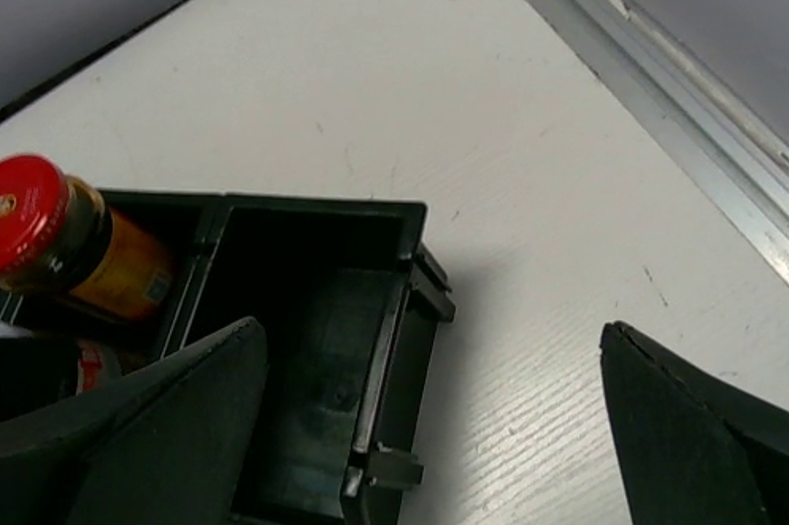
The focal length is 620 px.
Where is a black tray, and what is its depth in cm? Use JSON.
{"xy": [343, 289], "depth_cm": 38.4}
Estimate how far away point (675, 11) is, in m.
0.418
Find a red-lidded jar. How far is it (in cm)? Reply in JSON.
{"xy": [34, 229], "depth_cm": 28.5}
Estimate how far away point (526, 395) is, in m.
0.331
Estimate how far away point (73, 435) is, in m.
0.077
